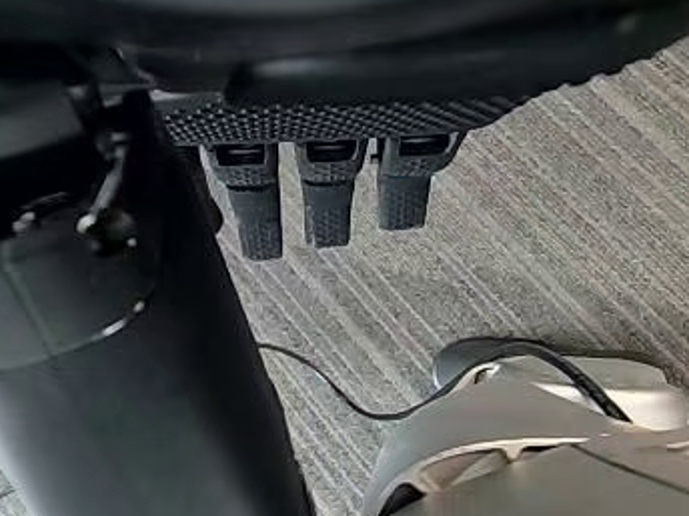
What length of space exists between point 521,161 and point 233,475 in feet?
1.969

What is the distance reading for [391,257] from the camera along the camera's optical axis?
25.29 inches

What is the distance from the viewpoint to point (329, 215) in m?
0.187

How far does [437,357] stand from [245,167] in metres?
0.482

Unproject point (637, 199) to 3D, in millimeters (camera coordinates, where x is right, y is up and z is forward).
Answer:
(267, 52, 614)

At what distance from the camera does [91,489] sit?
0.064 m

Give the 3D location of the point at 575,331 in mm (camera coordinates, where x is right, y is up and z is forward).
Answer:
(215, -72, 610)

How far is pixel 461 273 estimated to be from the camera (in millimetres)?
629

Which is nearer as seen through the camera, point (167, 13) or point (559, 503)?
point (167, 13)

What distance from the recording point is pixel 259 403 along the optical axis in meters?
0.075

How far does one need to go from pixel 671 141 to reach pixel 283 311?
1.319ft

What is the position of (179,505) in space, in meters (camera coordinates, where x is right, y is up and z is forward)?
(-0.019, -0.029, 0.068)

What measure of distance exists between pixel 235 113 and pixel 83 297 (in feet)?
0.108

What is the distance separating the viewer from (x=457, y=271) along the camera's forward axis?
2.067 feet

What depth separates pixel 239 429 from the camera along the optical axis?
71mm

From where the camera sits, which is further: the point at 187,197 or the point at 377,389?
the point at 377,389

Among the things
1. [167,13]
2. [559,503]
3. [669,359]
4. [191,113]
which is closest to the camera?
[167,13]

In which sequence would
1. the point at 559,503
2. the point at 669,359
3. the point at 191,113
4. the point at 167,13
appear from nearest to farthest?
the point at 167,13 → the point at 191,113 → the point at 559,503 → the point at 669,359

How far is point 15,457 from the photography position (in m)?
0.063

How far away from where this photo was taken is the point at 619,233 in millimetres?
613

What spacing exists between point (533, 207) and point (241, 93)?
1.948 ft

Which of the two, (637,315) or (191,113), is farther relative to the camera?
(637,315)
